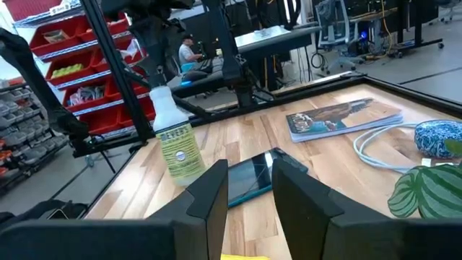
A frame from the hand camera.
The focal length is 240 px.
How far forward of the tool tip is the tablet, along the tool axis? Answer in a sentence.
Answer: Projected onto the approach axis, the distance from the fingertips to the tablet comes to 29 cm.
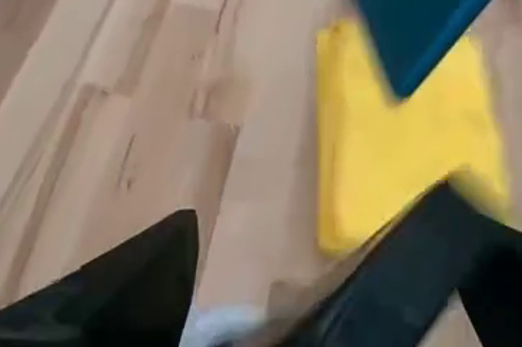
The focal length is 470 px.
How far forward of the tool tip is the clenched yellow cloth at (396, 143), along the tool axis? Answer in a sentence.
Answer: Projected onto the approach axis, the distance from the fingertips to the clenched yellow cloth comes to 27 cm.
